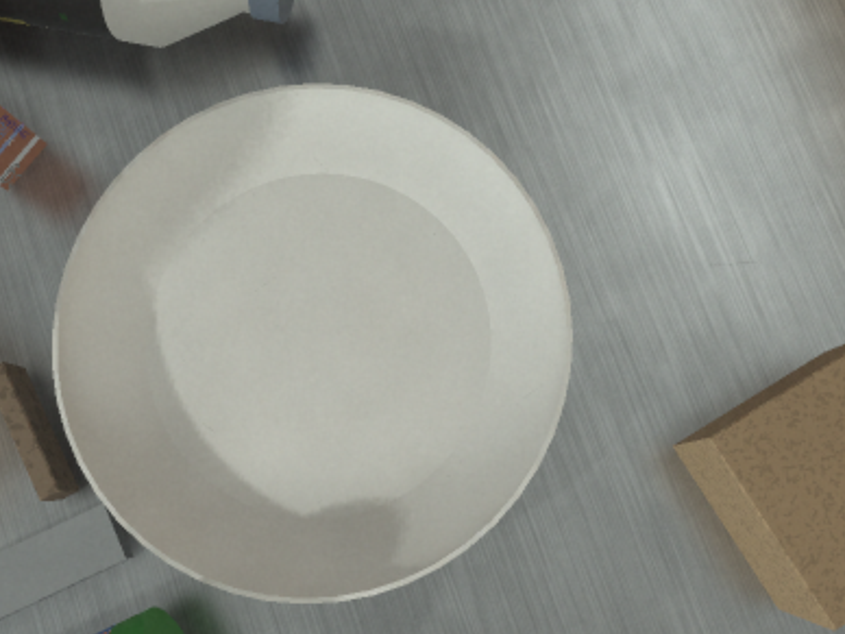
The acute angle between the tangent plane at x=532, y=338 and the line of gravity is 59°.
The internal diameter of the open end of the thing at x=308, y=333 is 212 millimetres.
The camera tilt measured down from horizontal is 81°.
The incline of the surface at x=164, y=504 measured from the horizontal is 32°.
